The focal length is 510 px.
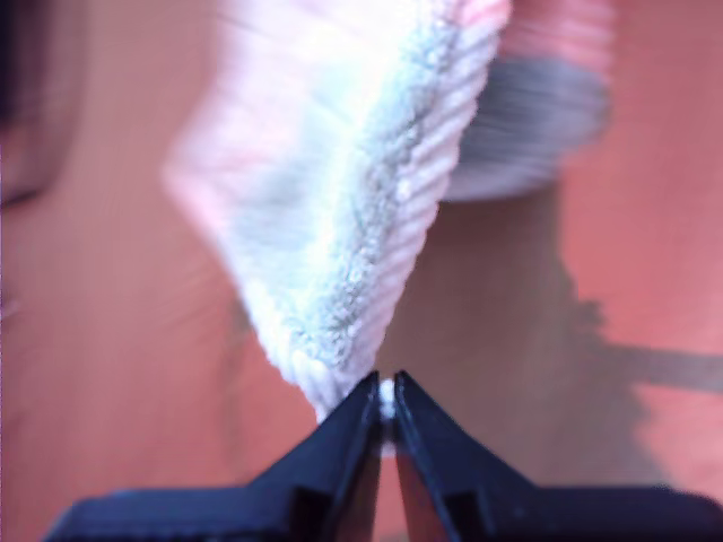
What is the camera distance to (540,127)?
0.168m

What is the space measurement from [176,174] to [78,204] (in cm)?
7.0

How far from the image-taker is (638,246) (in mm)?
160

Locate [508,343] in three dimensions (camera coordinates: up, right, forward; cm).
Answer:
(-2.3, 4.9, 17.9)

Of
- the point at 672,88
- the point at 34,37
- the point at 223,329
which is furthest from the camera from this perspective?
the point at 34,37

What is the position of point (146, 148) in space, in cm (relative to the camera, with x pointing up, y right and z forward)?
(6.1, -10.6, 24.4)

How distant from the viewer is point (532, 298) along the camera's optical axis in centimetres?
17.4

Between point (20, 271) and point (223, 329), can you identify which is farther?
point (20, 271)

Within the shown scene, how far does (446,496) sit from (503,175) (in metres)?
0.125

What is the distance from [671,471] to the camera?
0.160 m

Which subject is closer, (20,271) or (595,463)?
(595,463)

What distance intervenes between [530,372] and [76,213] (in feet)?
0.779

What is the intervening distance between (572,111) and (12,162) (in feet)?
0.960

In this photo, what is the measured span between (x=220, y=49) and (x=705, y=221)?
19.5cm

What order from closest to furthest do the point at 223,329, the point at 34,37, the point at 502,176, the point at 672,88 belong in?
the point at 672,88 → the point at 502,176 → the point at 223,329 → the point at 34,37

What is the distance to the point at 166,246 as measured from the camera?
24.4 cm

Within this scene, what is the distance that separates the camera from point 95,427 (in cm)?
27.4

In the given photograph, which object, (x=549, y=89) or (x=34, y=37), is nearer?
(x=549, y=89)

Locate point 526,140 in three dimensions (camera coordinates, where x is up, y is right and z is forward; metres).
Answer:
(0.045, 0.052, 0.170)

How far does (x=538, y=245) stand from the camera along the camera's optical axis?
17.3 centimetres

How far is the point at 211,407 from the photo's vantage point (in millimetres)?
238

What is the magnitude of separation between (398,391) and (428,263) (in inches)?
3.11

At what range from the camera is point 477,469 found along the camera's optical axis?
84 mm
